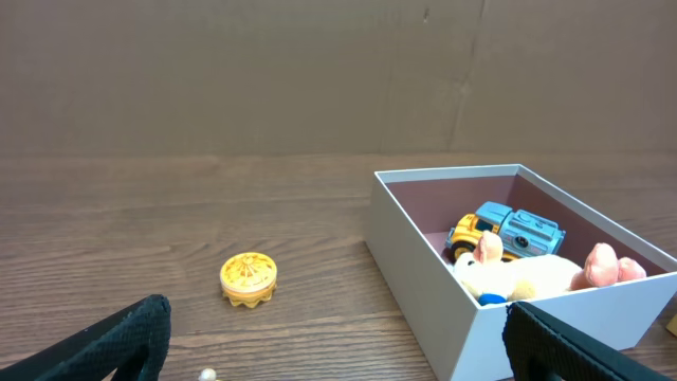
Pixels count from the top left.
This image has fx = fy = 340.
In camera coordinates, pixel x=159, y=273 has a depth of 13 in.
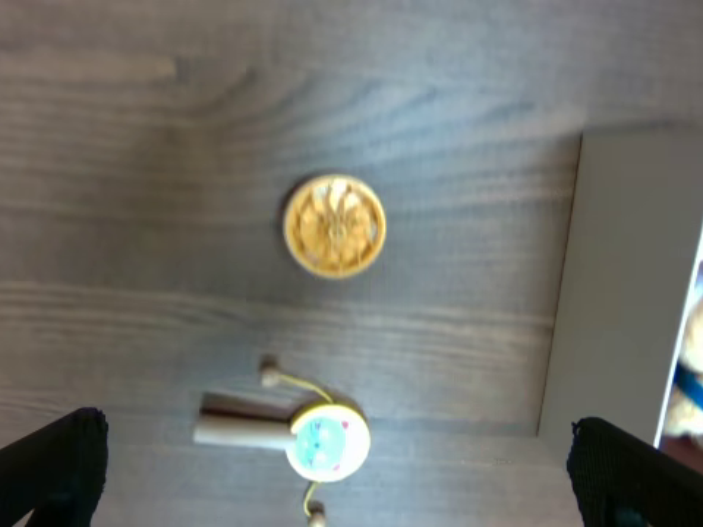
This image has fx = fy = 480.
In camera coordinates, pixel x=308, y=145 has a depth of 10 in.
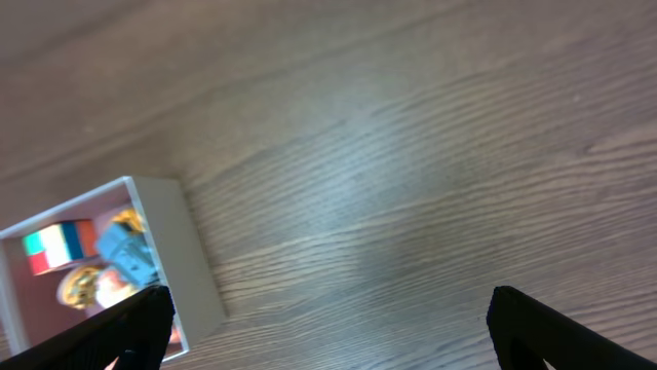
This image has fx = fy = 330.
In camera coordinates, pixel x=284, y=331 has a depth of 16 in.
